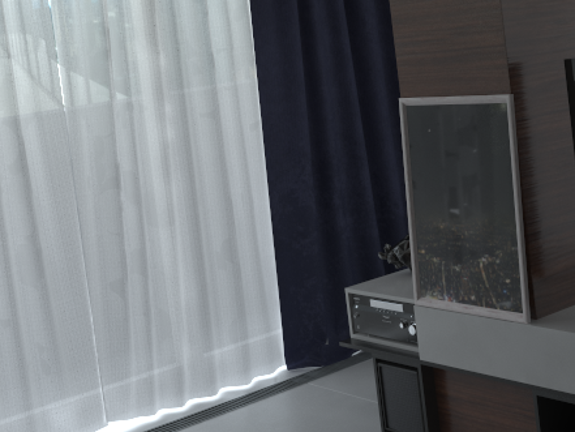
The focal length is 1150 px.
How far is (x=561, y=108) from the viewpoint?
11.9ft

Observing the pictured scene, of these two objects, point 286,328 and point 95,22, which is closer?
point 95,22

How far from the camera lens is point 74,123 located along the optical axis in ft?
14.6

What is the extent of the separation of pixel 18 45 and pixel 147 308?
1.17 m

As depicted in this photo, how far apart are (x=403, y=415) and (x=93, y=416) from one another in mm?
1250

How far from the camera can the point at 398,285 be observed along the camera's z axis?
14.0ft

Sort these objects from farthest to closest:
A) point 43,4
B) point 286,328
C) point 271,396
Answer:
point 286,328 > point 271,396 > point 43,4

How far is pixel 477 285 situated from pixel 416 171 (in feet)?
1.42

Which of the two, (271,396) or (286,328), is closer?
(271,396)

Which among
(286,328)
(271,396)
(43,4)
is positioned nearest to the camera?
(43,4)

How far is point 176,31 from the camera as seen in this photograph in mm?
4691

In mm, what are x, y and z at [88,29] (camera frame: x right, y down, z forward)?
(-781, -728, 4479)

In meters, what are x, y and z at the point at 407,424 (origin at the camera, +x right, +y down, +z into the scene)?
(0.42, 0.72, 4.11)

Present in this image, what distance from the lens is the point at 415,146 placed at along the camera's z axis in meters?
3.85

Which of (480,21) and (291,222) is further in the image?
(291,222)

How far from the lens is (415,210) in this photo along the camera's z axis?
390 centimetres

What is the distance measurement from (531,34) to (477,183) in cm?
50

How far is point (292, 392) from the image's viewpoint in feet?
15.9

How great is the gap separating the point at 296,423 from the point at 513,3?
73.6 inches

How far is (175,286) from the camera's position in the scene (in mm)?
4747

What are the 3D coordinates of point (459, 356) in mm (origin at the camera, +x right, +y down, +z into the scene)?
(562, 454, 3825)

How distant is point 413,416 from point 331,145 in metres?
1.51

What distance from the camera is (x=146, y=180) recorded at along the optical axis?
4.71 meters
